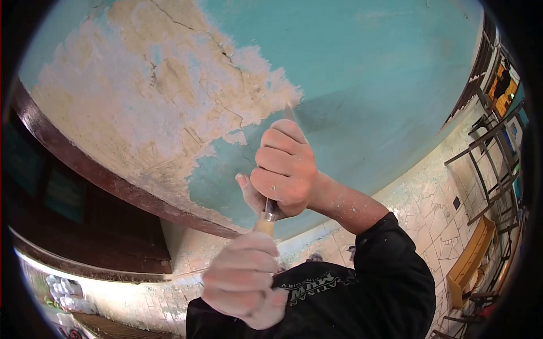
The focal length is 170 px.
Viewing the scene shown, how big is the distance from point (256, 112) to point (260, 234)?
128 millimetres

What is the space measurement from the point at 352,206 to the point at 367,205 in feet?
0.15

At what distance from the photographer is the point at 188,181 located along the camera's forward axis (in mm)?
234

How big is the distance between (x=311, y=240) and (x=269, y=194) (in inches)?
49.20

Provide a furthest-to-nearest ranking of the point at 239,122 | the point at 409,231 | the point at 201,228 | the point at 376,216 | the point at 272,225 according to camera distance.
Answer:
the point at 409,231 > the point at 201,228 > the point at 376,216 > the point at 239,122 > the point at 272,225

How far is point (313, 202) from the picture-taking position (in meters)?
0.21

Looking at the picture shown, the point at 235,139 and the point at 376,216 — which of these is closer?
the point at 235,139

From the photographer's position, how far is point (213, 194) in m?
0.29

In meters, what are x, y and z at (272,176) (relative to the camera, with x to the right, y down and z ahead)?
(0.004, 0.009, 0.156)

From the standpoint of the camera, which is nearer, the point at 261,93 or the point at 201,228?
the point at 261,93

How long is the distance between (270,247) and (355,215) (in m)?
0.18

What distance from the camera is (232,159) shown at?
0.24m

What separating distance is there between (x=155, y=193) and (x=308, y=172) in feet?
0.71

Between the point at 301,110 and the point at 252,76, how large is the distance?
8.6 centimetres

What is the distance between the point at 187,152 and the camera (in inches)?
7.49

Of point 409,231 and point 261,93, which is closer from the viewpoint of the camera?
point 261,93

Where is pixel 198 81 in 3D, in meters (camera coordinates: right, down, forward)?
(-0.060, -0.073, 0.129)

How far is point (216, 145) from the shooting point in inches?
8.05

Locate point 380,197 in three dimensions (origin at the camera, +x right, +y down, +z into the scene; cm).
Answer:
(92.1, 25.3, 119.9)

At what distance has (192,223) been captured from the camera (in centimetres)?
36.5

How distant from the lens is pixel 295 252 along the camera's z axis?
1205mm

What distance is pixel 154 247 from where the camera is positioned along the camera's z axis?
106.8 cm

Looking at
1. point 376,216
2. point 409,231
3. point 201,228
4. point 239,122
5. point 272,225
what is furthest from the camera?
point 409,231
